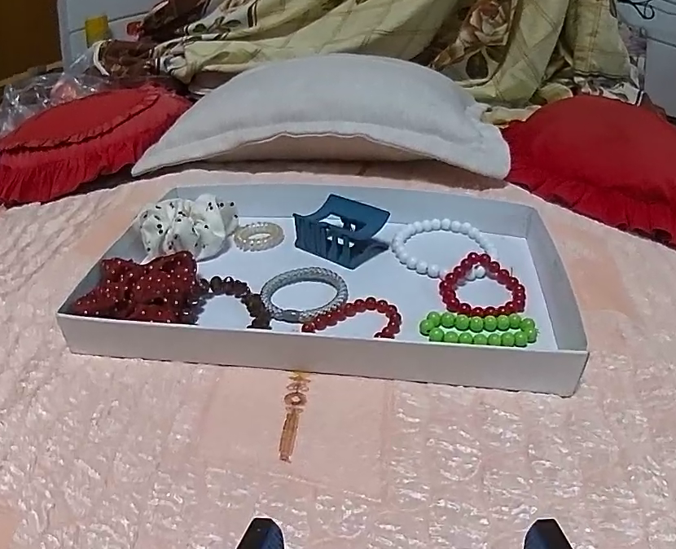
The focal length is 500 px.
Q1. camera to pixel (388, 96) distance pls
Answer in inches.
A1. Its depth is about 21.0 in.

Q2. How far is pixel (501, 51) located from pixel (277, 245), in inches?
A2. About 32.8 in apart.

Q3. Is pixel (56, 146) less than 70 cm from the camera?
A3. Yes

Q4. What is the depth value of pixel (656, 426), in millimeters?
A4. I'd say 243 mm.

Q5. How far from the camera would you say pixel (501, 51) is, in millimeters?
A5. I'd say 984 mm.

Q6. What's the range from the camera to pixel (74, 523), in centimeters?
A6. That's 20.2 cm.

